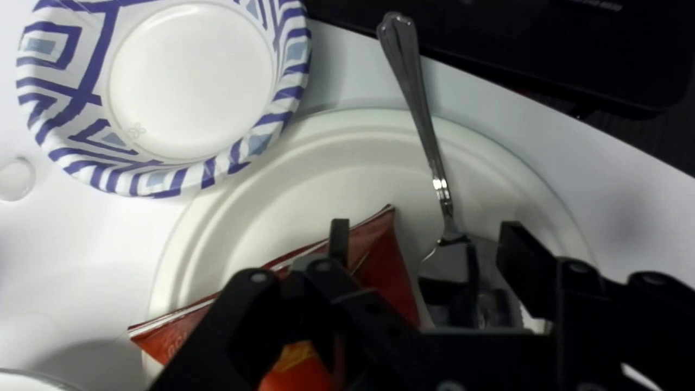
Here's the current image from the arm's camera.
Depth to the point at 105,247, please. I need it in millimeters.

Around 222 mm

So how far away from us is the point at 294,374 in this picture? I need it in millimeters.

Around 151 mm

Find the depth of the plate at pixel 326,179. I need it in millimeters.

Around 220 mm

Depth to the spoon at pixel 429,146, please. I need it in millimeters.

Around 211 mm

